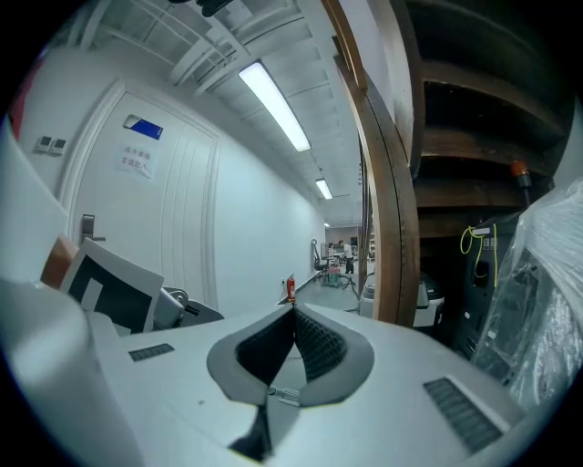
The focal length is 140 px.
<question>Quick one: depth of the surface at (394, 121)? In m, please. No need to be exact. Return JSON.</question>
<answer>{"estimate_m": 0.44}</answer>
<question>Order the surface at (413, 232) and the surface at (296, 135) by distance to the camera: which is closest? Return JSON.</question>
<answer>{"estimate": "surface at (413, 232)"}</answer>
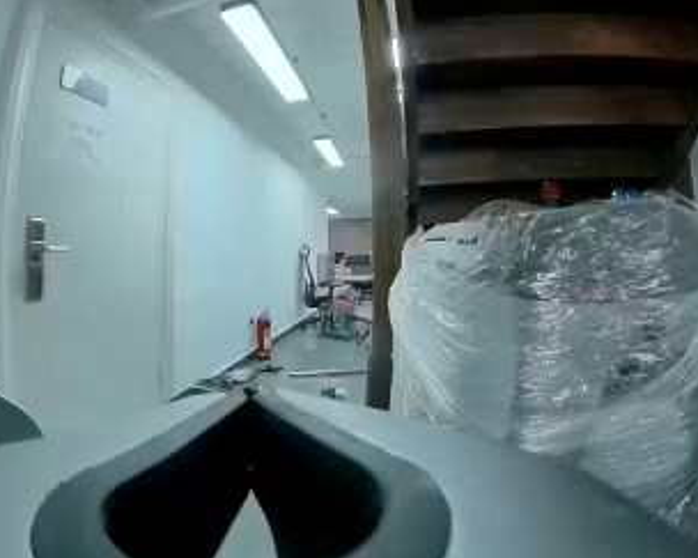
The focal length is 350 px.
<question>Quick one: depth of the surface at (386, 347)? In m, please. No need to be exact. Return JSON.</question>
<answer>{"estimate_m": 1.64}</answer>
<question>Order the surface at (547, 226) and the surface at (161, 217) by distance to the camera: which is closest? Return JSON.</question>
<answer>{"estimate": "surface at (547, 226)"}</answer>
